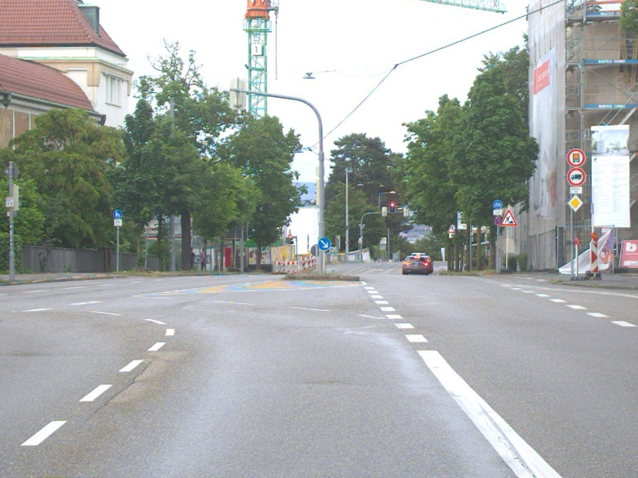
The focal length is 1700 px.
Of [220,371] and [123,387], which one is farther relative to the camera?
[220,371]

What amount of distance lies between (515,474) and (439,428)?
90.3 inches

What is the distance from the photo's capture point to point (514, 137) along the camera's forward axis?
76.1 metres

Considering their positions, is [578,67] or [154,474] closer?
[154,474]

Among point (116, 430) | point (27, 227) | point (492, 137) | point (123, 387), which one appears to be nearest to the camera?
point (116, 430)

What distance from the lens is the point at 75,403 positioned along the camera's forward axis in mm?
14374

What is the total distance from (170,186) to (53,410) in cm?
6481

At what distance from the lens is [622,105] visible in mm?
75055

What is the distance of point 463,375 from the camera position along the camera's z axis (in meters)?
17.3

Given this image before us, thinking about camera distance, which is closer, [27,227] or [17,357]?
[17,357]

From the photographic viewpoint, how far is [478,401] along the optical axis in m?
14.7

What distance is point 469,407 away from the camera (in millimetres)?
14240

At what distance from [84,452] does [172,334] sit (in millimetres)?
12039

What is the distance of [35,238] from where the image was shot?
2582 inches

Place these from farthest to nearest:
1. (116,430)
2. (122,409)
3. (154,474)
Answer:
(122,409), (116,430), (154,474)

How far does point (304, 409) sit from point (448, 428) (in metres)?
1.50

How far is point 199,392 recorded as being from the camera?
15.5 metres

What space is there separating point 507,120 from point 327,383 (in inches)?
2369

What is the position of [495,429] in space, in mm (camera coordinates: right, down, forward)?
(1335, 1430, 12804)

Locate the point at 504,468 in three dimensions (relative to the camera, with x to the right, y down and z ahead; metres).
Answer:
(1.15, 1.43, 10.57)

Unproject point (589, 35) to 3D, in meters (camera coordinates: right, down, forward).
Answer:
(12.68, -9.48, 79.38)

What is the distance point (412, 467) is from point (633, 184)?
6247cm

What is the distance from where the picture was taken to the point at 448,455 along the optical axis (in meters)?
11.3
